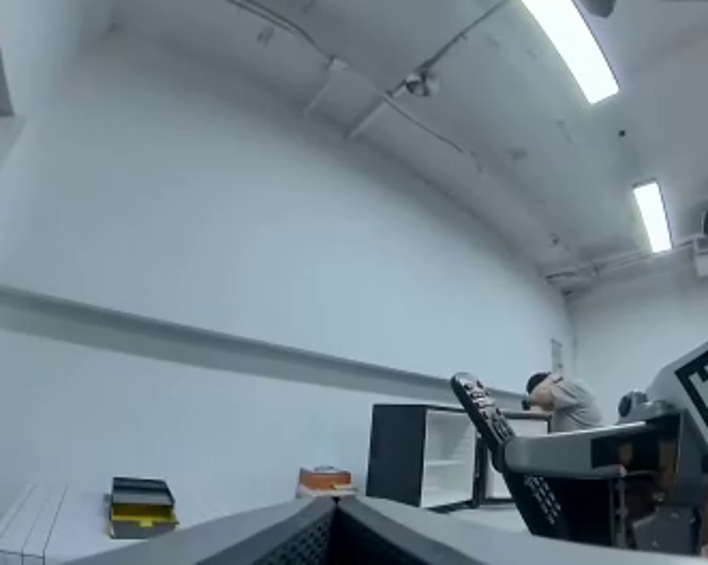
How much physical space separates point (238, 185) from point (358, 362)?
118.3cm

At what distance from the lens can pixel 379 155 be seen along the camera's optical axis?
2.47 metres

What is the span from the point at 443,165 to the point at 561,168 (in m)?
1.14

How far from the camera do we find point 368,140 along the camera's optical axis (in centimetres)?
242.7

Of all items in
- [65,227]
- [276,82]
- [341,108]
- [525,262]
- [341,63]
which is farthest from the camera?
[525,262]

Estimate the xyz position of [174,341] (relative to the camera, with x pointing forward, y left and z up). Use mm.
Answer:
(1359, 839, -256)

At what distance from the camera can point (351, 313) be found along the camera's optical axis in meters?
1.84

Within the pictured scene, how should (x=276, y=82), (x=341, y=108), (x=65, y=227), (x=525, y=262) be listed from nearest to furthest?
(x=65, y=227) < (x=276, y=82) < (x=341, y=108) < (x=525, y=262)

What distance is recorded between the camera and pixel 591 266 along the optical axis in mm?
3582

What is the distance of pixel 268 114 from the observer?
1.93m

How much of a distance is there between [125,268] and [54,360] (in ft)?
1.66

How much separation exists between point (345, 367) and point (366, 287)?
500 mm

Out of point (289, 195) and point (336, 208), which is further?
point (336, 208)

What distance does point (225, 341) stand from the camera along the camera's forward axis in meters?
1.51

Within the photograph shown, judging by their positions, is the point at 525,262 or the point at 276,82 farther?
the point at 525,262

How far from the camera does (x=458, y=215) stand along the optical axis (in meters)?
2.92

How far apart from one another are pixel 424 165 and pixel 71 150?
7.803 feet

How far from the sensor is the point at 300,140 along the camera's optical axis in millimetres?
2026

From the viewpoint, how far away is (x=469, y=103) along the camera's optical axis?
7.394ft

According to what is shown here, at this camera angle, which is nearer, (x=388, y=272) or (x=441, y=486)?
(x=441, y=486)

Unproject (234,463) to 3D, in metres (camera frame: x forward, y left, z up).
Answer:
(1.335, 0.579, -0.862)

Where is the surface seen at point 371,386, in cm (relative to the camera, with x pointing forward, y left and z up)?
(195.5, -11.2, -65.1)

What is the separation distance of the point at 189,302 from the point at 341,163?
1.39 metres
